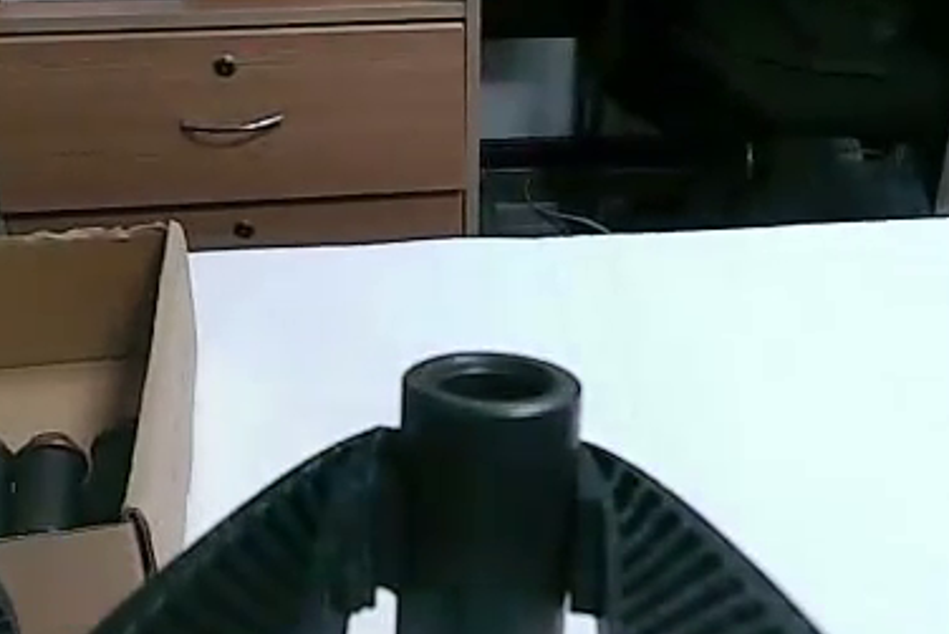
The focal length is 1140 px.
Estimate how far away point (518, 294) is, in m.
0.407
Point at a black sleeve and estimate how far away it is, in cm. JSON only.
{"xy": [485, 567], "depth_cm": 12.5}
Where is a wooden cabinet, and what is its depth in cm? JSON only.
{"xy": [213, 74], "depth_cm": 96.4}
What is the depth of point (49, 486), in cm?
29.5
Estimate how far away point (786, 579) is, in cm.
29.1
